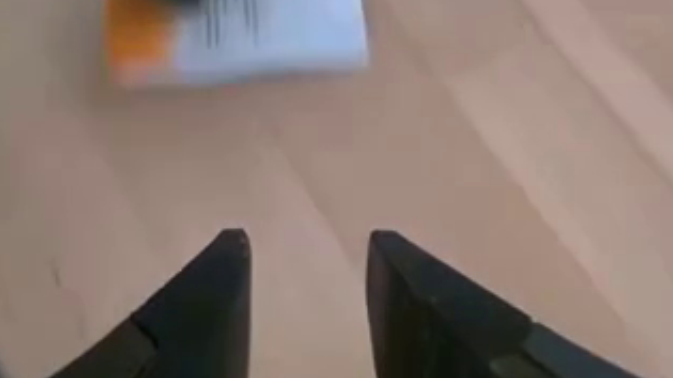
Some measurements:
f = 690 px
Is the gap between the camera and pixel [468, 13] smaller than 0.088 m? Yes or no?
No.
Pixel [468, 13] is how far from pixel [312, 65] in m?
0.047 m.
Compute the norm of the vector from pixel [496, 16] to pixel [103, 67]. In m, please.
0.119 m.
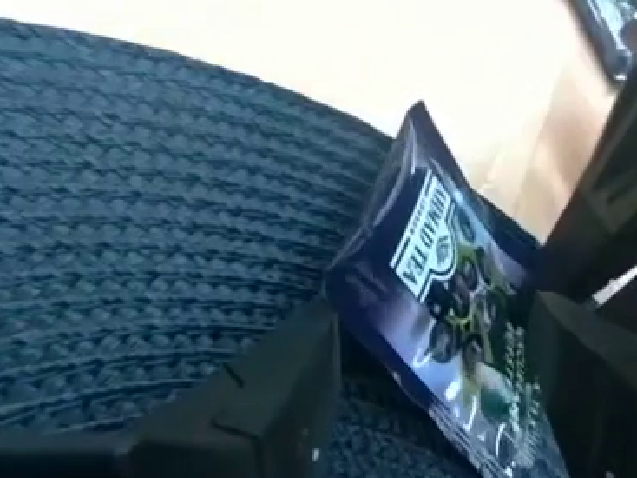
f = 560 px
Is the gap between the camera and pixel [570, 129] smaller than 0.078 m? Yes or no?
No.
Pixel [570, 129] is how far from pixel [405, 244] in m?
0.097 m.
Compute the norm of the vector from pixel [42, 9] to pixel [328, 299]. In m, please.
0.074 m.
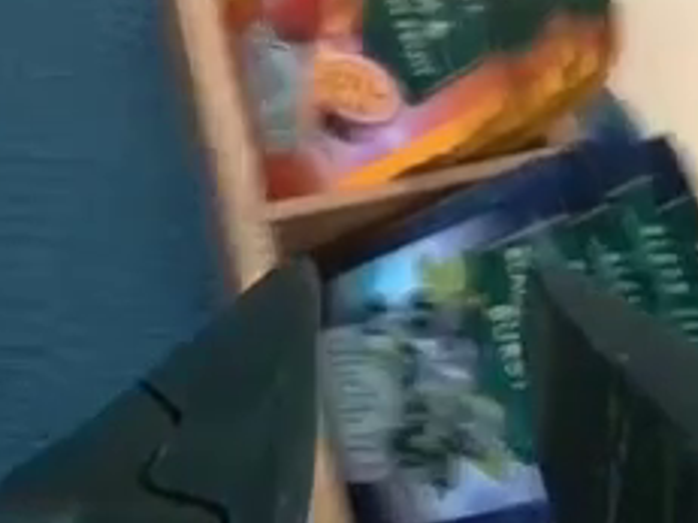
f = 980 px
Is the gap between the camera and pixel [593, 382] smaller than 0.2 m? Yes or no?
Yes.
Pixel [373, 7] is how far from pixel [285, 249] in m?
0.054 m.
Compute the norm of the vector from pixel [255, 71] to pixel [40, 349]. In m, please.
0.081 m.
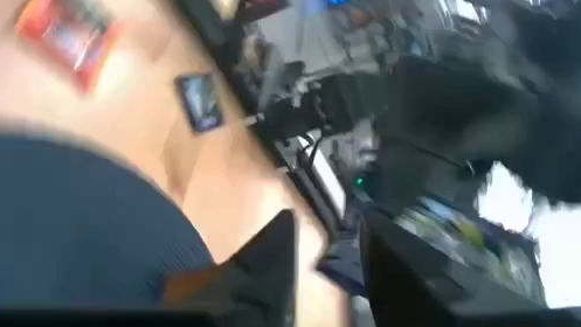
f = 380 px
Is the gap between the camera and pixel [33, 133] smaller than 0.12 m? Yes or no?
No.
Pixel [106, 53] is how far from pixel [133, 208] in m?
0.127 m.
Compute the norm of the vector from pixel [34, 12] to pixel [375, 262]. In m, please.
0.283 m.
